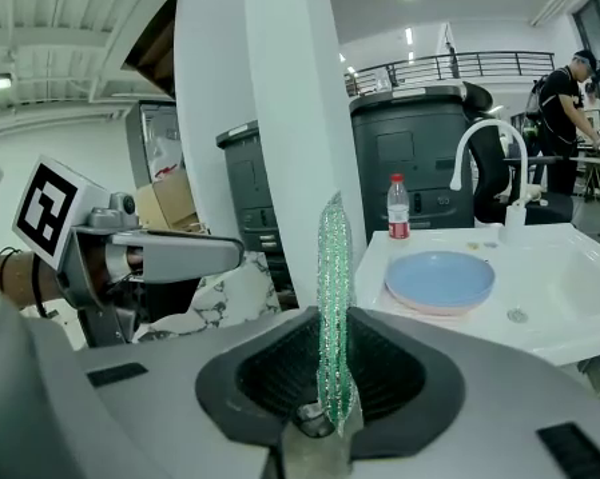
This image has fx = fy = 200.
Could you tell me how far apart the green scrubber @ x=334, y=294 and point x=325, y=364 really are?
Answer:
Around 41mm, point to point.
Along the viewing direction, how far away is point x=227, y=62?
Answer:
Its depth is about 1009mm.
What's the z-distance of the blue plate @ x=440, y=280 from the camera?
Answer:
Roughly 412mm from the viewpoint.
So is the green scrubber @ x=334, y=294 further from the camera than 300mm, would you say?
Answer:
No
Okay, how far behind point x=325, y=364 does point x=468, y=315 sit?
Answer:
Roughly 187mm farther from the camera.
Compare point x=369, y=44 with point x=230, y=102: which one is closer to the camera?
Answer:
Point x=230, y=102.
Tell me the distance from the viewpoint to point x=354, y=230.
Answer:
Roughly 635mm.
